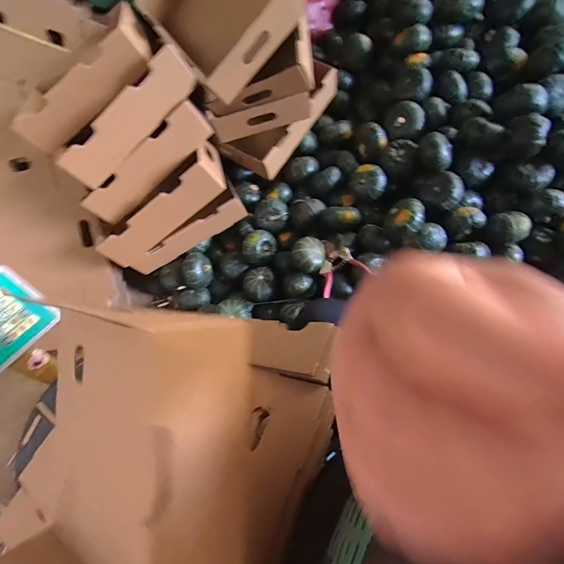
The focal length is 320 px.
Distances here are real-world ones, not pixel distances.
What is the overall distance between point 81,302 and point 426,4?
1.27 metres

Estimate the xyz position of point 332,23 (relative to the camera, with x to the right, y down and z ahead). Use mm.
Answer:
(185, -941, 1173)

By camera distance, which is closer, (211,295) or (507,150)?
(507,150)

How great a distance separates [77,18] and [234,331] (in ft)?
3.60

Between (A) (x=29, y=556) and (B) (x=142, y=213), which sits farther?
(B) (x=142, y=213)

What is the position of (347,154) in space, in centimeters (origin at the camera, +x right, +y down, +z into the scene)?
(18.7, -36.3, 92.1)

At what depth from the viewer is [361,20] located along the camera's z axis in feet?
3.58

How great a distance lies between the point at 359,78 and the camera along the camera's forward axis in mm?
1020

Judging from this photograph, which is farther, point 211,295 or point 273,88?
point 211,295

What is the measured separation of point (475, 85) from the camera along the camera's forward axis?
0.85m

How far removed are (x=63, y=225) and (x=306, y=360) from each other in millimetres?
842

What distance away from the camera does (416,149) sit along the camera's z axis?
2.671ft

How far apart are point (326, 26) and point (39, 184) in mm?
1105

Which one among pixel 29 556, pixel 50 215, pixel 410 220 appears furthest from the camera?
pixel 50 215

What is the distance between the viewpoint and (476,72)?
85.3cm

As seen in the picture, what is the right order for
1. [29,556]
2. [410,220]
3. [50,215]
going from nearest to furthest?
[29,556] < [410,220] < [50,215]

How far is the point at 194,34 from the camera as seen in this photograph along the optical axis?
0.89 meters

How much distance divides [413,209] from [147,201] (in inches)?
24.18

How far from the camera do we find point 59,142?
779mm

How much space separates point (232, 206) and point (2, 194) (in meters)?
0.65

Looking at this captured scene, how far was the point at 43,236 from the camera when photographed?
0.92m

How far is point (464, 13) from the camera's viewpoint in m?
0.92

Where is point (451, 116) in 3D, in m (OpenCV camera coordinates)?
(0.468, -0.457, 0.890)
